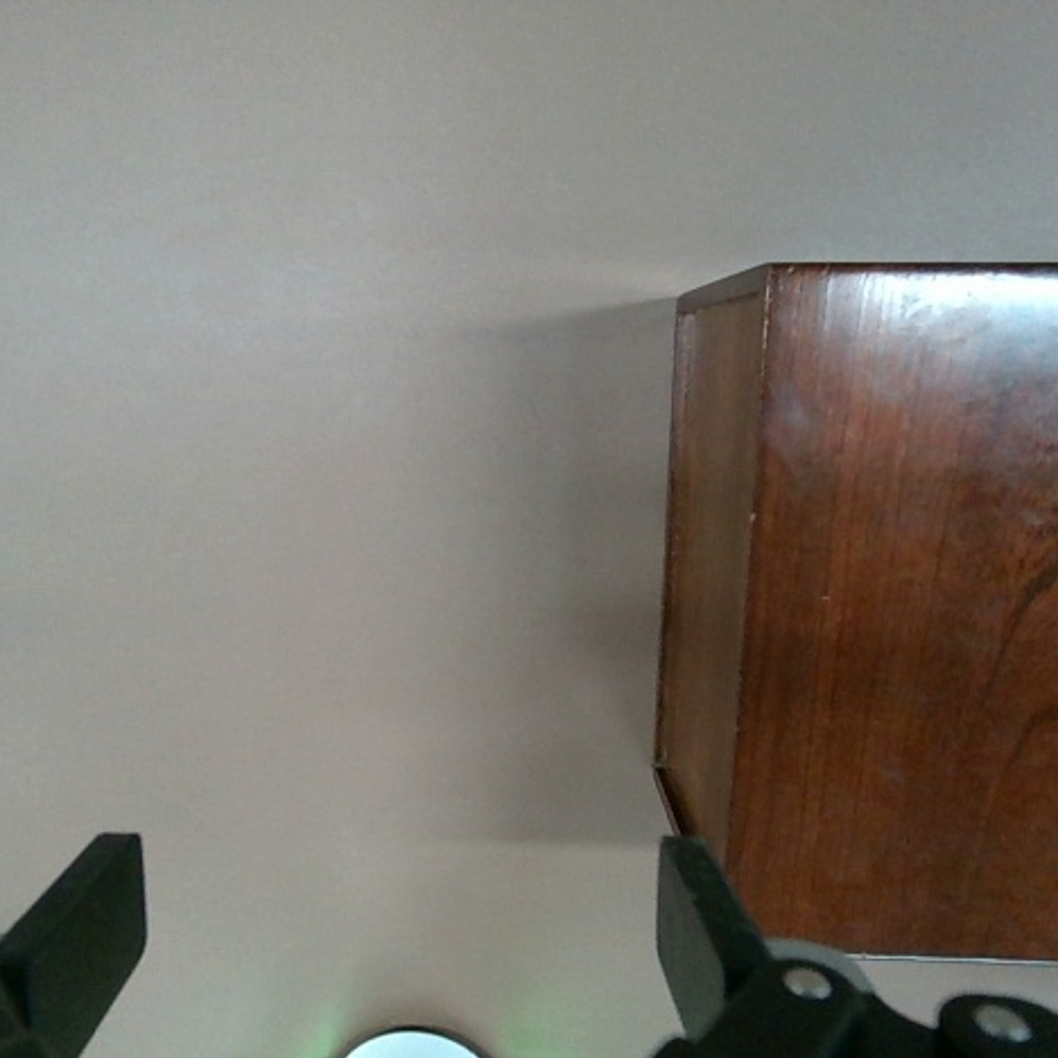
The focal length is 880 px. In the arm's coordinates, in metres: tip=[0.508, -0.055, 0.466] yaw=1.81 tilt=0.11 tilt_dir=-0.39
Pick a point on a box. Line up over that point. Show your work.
Box: pixel (946, 613)
Spot straight below the gripper: (481, 525)
Gap right in the image ≈ 0.225 m
Gap up in the image ≈ -0.014 m
Image right, in the arm's axes = (cos(yaw), sin(yaw)) = (cos(1.81), sin(1.81)) = (-0.237, 0.972)
Image up, in the arm's axes = (-sin(yaw), cos(yaw)) = (-0.972, -0.237)
Move = gap right × image right + gap up × image up = 0.225 × (-0.237, 0.972) + (-0.014) × (-0.972, -0.237) = (-0.040, 0.222) m
New position = tip + move = (0.508, -0.055) + (-0.040, 0.222) = (0.468, 0.167) m
Length of the move = √((-0.040)² + 0.222²) = 0.226 m
Lined up before moving (within 0.02 m)? 0.226 ≥ 0.02, so no
